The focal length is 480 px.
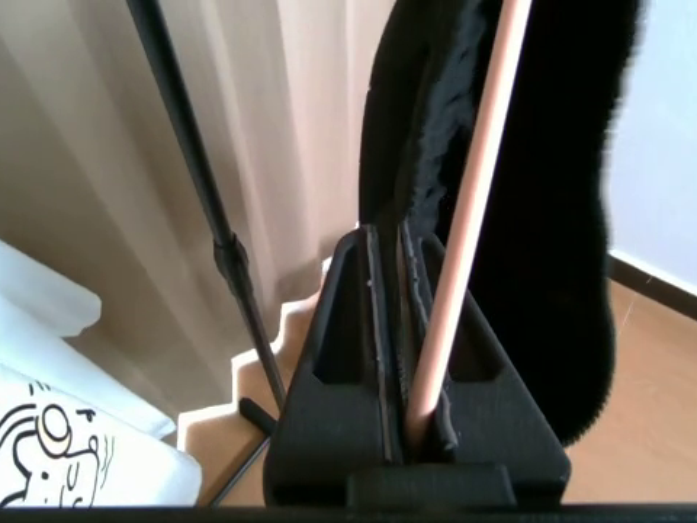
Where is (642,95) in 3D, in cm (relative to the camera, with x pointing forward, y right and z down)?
(110.8, 69.8, -39.5)

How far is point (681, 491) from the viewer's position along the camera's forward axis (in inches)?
44.10

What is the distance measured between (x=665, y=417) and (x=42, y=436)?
4.614 ft

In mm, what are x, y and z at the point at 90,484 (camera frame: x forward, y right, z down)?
(522, -286, 248)

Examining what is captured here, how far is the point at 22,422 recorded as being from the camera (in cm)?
43.0

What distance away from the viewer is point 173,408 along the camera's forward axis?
1072mm

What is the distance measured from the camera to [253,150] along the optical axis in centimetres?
85.7

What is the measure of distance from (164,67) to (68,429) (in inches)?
15.18

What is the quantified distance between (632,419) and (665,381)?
0.551 feet

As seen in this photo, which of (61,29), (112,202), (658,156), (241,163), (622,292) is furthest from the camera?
(622,292)

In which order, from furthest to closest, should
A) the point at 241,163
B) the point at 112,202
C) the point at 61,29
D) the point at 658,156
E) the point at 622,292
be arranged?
the point at 622,292
the point at 658,156
the point at 241,163
the point at 112,202
the point at 61,29

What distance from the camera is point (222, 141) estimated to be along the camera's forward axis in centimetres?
77.4

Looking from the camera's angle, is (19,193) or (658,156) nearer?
(19,193)

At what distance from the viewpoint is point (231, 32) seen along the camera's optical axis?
66.9 cm

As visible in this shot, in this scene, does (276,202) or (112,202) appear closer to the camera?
(112,202)

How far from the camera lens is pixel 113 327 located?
2.538 ft

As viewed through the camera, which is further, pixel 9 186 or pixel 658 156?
pixel 658 156

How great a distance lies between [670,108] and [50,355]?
1.30 m

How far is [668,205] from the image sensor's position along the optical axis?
1.24m

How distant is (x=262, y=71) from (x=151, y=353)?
551 millimetres

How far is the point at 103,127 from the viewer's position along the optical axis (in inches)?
22.46

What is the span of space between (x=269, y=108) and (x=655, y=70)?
881 millimetres

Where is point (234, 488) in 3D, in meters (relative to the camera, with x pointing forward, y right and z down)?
(1.115, -0.269, 0.538)
